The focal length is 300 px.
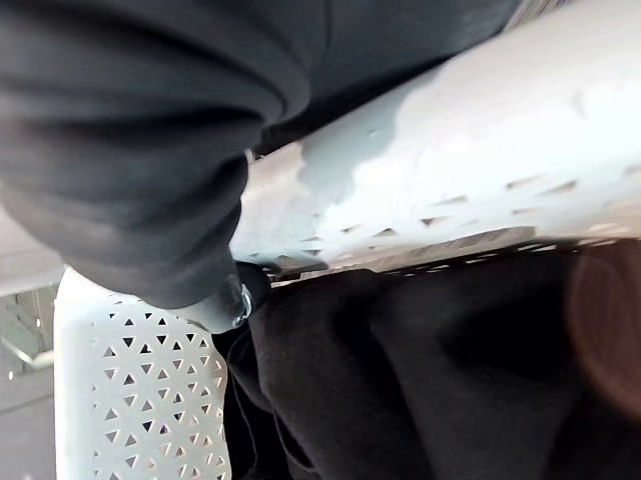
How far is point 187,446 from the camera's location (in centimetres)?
17.1

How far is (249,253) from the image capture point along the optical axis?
0.328ft

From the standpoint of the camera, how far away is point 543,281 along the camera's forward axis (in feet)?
0.373

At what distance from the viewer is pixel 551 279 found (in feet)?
0.371

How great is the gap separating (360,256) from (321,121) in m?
0.046

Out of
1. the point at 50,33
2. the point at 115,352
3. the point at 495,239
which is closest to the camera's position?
the point at 50,33

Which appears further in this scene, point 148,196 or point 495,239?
point 495,239

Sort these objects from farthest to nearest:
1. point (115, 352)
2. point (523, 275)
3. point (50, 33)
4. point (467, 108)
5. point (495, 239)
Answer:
1. point (115, 352)
2. point (523, 275)
3. point (495, 239)
4. point (467, 108)
5. point (50, 33)

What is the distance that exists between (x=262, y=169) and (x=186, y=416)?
6.16 inches

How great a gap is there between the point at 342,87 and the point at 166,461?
0.197m

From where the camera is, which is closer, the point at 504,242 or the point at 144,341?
the point at 504,242

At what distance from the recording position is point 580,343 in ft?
0.346

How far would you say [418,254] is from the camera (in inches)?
4.04

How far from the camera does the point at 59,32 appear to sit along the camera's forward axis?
32mm

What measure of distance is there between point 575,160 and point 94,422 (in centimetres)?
20.1

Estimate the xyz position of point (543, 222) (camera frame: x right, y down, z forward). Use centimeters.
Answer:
(6.2, -0.8, 8.0)

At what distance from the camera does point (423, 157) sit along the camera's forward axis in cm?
6.2

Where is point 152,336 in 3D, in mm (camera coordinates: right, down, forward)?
(-85, 45, 163)

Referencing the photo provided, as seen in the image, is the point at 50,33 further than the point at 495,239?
No

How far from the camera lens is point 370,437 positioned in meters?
0.096

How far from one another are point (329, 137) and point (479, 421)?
97mm

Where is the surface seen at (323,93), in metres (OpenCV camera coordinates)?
(0.002, -0.032, 0.060)

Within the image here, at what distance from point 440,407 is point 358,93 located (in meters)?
0.096
